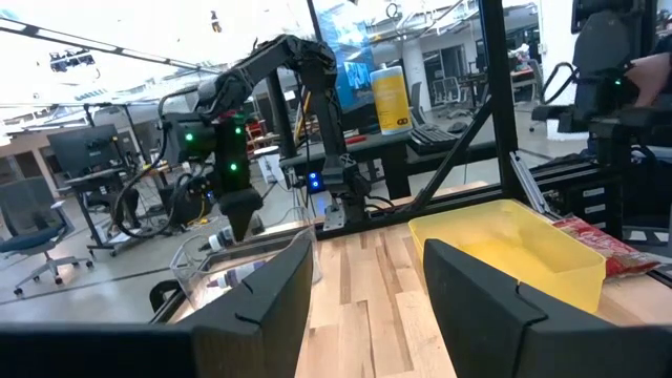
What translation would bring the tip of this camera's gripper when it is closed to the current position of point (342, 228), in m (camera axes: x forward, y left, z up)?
(0.667, 0.001, -0.064)

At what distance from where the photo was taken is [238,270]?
0.57 metres

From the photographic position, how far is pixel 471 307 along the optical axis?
0.248 feet

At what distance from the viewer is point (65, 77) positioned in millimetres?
4230

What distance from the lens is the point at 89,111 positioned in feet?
14.57

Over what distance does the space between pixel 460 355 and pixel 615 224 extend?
0.93 m

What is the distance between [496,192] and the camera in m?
0.79

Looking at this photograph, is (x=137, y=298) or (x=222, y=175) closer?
(x=222, y=175)

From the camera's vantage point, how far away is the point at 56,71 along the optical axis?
4.20 m

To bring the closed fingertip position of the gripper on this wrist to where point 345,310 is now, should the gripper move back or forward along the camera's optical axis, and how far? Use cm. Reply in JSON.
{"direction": "forward", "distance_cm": 39.9}

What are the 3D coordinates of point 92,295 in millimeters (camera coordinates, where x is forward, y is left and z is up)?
(3114, 2277, -959)

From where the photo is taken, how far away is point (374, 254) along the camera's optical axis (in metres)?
0.65

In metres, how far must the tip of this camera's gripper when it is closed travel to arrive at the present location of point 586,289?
0.41

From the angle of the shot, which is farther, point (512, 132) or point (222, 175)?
point (512, 132)

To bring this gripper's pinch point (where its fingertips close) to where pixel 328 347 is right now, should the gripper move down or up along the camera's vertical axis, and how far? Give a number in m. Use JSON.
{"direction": "down", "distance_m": 0.184}

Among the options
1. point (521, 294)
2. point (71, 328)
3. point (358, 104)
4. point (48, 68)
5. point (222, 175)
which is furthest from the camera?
point (48, 68)

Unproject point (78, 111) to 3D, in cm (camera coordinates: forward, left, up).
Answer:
(449.7, 348.5, 107.2)

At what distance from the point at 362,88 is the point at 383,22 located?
295.5 cm

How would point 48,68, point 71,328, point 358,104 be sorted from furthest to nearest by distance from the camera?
point 48,68 > point 358,104 > point 71,328

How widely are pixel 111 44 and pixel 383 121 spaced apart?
4.33 m

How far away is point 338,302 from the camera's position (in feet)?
1.75

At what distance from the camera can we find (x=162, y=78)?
453.3cm

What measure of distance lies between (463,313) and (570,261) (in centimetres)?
45.2

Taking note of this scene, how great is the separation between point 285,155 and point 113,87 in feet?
14.67

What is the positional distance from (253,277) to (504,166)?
79.0 centimetres

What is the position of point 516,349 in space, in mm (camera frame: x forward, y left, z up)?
(61, -32, -28)

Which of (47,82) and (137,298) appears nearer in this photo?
(137,298)
